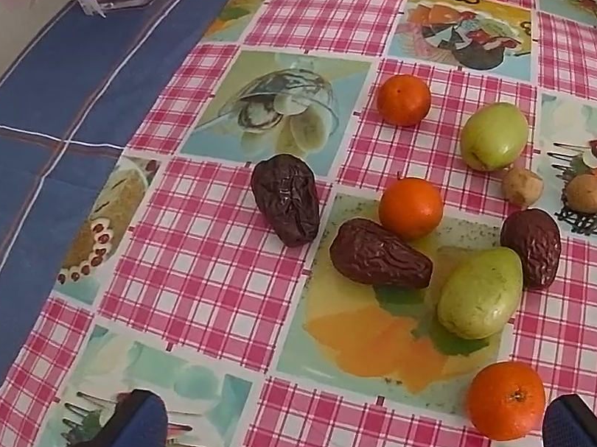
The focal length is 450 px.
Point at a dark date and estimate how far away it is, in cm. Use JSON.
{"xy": [284, 190], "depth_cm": 25.0}
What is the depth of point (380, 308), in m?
0.24
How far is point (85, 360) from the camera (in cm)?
23.9
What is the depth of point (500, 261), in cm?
21.8
